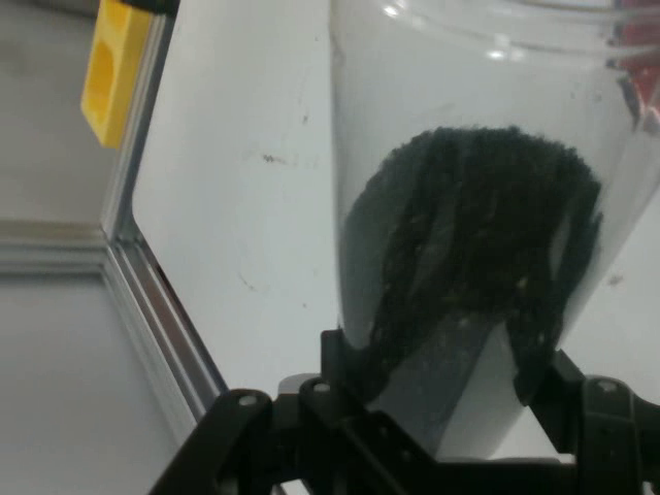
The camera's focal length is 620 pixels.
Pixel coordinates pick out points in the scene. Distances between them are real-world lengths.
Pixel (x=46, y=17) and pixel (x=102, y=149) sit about twenty-nine inches from each other.
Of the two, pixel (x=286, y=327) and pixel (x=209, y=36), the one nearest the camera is pixel (x=286, y=327).
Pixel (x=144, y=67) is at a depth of thirty-four inches.
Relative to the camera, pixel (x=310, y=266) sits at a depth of twenty inches.
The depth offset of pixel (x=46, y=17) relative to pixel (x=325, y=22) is fifty inches.
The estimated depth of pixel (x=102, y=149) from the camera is fifty-one inches.
